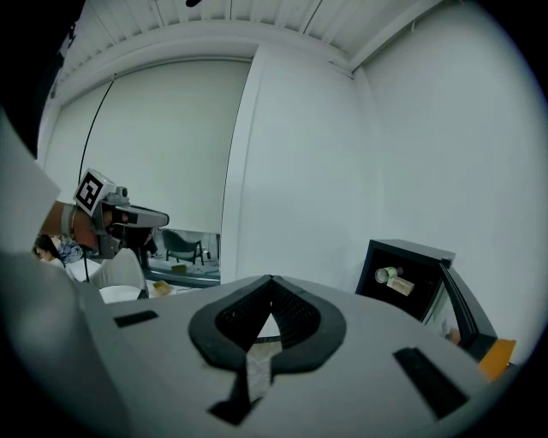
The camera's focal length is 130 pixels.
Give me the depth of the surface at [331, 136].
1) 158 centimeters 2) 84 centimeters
2)
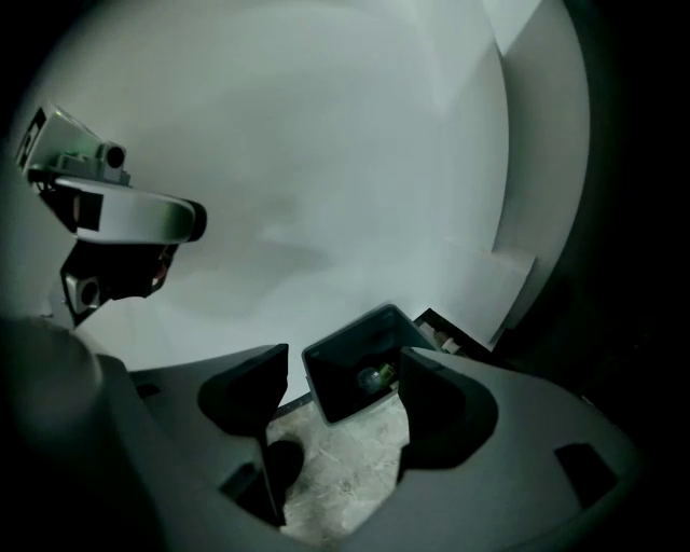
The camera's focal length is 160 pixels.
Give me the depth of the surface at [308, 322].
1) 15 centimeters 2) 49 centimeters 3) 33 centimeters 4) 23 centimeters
3)
